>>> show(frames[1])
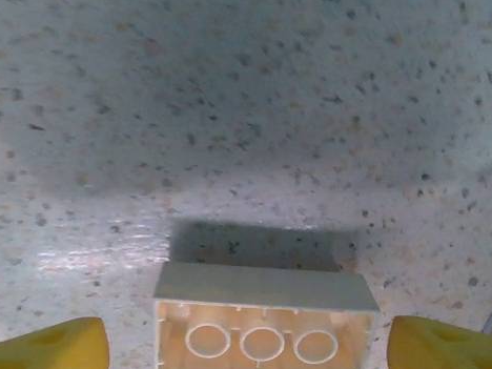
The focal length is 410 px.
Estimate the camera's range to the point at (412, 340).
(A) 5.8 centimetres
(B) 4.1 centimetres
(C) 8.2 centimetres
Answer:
C
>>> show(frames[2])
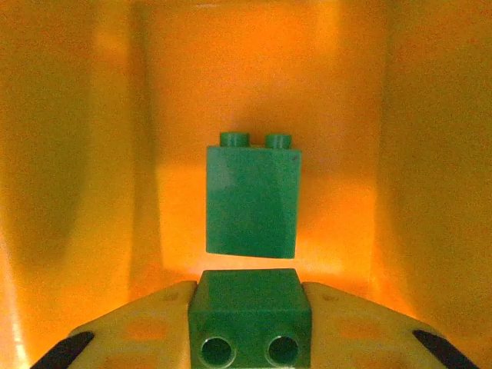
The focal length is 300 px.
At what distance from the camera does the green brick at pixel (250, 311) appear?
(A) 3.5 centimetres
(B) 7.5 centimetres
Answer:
B
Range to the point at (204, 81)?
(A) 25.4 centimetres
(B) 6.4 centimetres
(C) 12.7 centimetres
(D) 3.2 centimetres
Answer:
C
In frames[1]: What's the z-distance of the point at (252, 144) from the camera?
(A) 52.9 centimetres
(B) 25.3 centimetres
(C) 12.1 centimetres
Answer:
C
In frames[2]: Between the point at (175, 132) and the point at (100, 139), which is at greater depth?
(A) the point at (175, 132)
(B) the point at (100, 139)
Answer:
A
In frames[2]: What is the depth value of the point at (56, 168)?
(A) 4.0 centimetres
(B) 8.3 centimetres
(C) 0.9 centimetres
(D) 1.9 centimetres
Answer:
B
